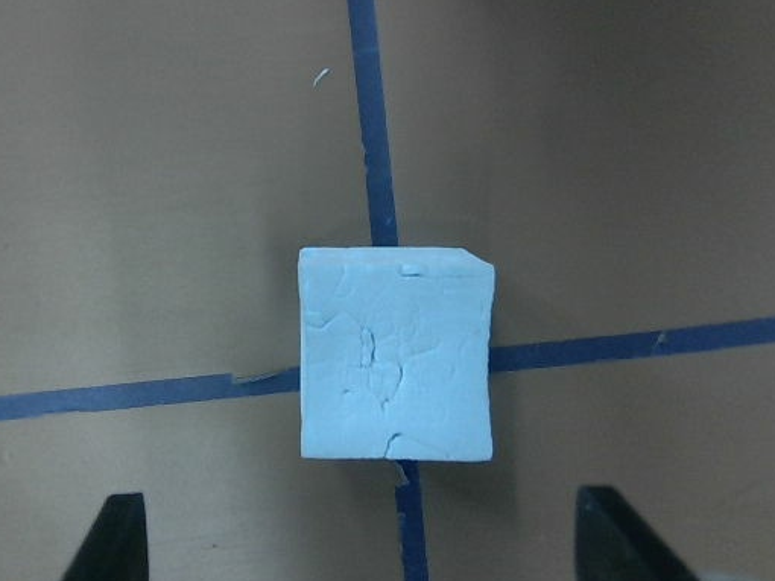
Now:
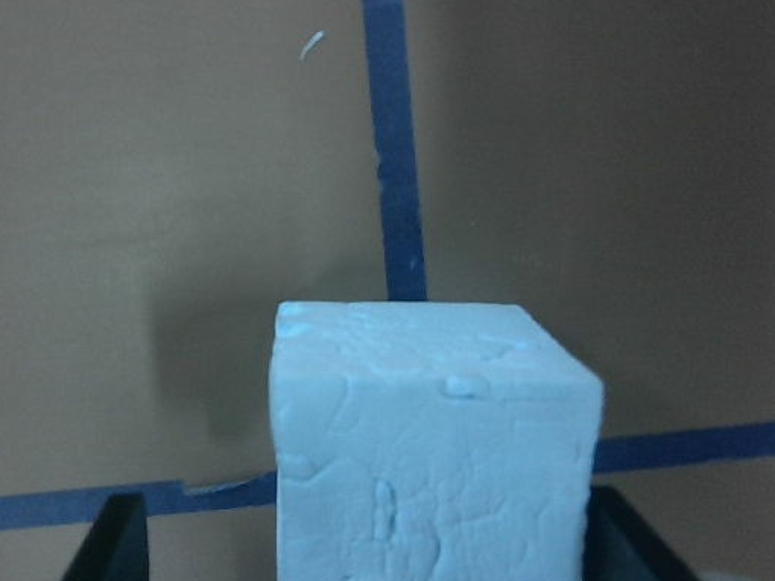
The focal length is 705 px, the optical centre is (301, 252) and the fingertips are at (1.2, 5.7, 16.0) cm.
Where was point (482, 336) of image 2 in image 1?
[430, 256]
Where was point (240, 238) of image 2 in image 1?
[275, 204]
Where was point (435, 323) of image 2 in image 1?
[401, 252]
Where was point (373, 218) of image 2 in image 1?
[361, 190]
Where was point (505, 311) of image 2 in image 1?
[450, 249]
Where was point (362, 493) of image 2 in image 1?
[354, 336]
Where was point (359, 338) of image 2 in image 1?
[352, 253]
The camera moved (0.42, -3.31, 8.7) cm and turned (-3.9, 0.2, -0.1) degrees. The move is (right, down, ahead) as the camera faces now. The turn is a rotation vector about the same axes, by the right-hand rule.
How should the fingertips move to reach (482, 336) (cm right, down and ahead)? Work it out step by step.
Match in image 1: (430, 256)
Lens distortion: small
Corrected for the turn = (430, 256) rotated by (3.9, -0.2, 0.1) degrees = (428, 208)
Shift in y = 208 - 336 = -128 px
Pixels from centre = 208 - 252 = -44 px
Depth = (focal length * move down - pixels from centre * move ahead) / shift = (705 * (-3.31) - (-44) * 8.7) / (-128) = (-2333.55 - (-382.8)) / (-128) = -1950.75 / (-128) = 15.2 cm
Right of the camera = (x - centre x) * depth / focal length = (482 - 301) * 15.2 / 705 = 3.9 cm
Down from the camera = (y - centre y) * depth / focal length = (336 - 252) * 15.2 / 705 = 1.8 cm
From the fingertips = (right, down, depth) - fingertips = (3.9, 1.8, 15.2) - (1.2, 5.7, 16.0) = (2.7, -3.9, -0.8) cm
Is that point where the fingertips would close? no
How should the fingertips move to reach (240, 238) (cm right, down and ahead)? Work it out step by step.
Match in image 1: (275, 204)
Lens distortion: small
Corrected for the turn = (275, 204) rotated by (3.9, -0.2, 0.1) degrees = (272, 155)
Shift in y = 155 - 238 = -83 px
Pixels from centre = 155 - 252 = -97 px
Depth = (focal length * move down - pixels from centre * move ahead) / shift = (705 * (-3.31) - (-97) * 8.7) / (-83) = (-2333.55 - (-843.9)) / (-83) = -1489.65 / (-83) = 17.9 cm
Right of the camera = (x - centre x) * depth / focal length = (240 - 301) * 17.9 / 705 = -1.5 cm
Down from the camera = (y - centre y) * depth / focal length = (238 - 252) * 17.9 / 705 = -0.4 cm
From the fingertips = (right, down, depth) - fingertips = (-1.5, -0.4, 17.9) - (1.2, 5.7, 16.0) = (-2.7, -6.1, 1.9) cm
Is that point where the fingertips would close? no
